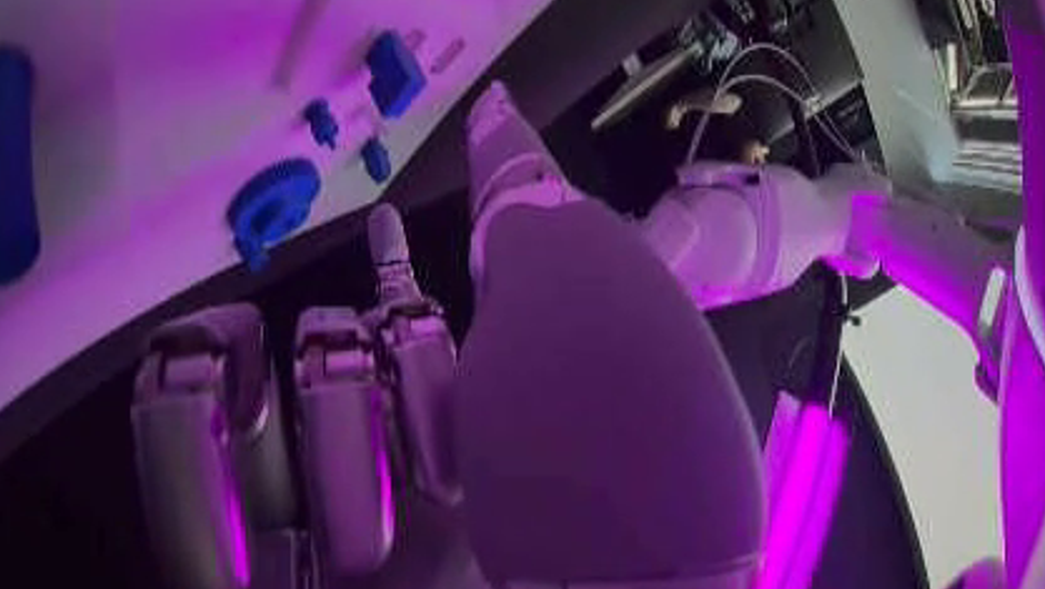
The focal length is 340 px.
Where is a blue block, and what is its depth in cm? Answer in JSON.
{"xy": [397, 73], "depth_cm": 12.7}
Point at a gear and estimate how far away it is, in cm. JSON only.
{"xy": [274, 206], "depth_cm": 17.9}
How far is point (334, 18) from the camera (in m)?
0.108
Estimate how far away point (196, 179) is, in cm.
12.3
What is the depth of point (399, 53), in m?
0.127
